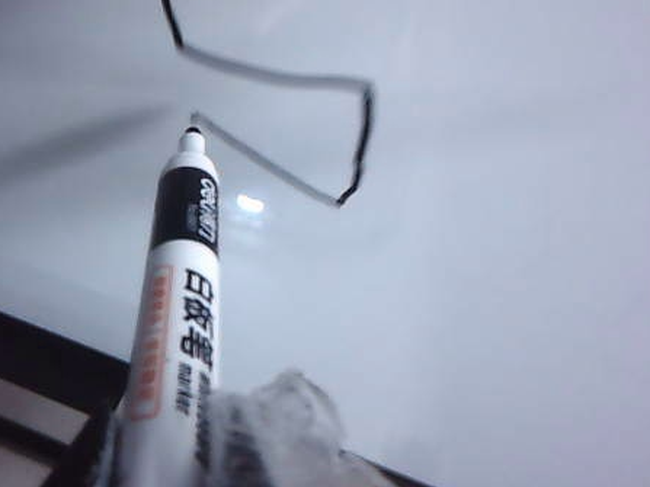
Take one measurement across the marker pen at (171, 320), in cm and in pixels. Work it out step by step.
Real size ≈ 1.4 cm
Opposite edges: (138, 317), (219, 326)
Size in pixels = √((219 − 138)² + (326 − 317)²) = 81 px
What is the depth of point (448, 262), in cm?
22.6
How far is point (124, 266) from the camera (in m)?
0.320
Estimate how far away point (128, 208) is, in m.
0.276
